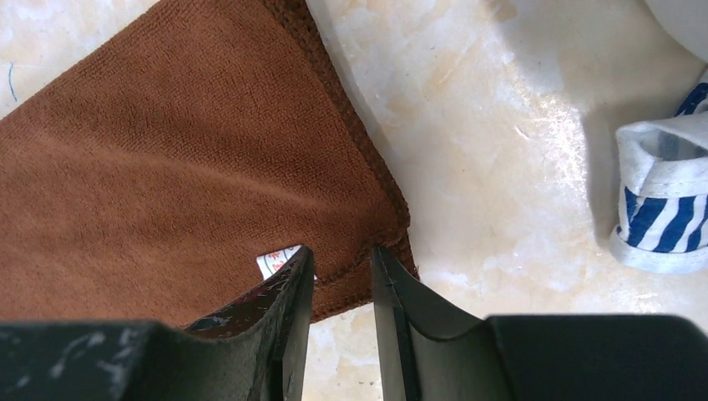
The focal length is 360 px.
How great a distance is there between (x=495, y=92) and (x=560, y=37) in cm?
2.6

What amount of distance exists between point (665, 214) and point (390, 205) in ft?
0.30

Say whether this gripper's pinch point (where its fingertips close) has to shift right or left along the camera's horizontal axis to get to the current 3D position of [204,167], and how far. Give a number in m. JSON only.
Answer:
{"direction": "left", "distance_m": 0.063}

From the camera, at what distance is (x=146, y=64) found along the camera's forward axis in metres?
0.15

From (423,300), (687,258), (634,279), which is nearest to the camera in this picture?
(423,300)

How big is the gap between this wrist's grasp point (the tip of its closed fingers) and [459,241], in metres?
0.05

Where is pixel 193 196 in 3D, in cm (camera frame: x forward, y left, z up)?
(16.9, 7.6, 0.3)

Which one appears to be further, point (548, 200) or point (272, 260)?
point (272, 260)

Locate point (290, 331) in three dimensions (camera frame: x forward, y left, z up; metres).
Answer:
(0.089, 0.016, -0.032)

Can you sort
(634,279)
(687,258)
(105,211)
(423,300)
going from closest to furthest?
(423,300) → (687,258) → (634,279) → (105,211)

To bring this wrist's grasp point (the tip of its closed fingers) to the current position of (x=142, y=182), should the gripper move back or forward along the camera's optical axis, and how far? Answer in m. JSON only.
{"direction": "forward", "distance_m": 0.024}

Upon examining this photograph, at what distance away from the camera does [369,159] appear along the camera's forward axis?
5.69 inches

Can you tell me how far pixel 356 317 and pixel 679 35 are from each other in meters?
0.16

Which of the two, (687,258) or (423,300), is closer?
(423,300)

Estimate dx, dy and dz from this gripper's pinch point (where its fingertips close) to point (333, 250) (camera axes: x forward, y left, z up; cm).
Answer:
(1.2, 0.5, -0.1)

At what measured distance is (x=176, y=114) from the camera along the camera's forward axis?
6.13 inches

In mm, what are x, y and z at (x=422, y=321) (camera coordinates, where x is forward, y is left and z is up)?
(73, -14, -24)

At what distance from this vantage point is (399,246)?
0.504 ft

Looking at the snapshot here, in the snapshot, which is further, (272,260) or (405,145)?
(272,260)

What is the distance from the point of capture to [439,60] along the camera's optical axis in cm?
13.3

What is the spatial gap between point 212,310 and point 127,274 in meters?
0.05

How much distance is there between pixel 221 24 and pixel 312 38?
37 millimetres

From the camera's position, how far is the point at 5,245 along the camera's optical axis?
20.8 cm

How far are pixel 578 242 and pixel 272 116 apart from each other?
0.13m

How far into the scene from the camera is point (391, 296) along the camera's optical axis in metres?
0.09

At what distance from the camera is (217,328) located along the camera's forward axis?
0.07m

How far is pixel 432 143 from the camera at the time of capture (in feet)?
0.47
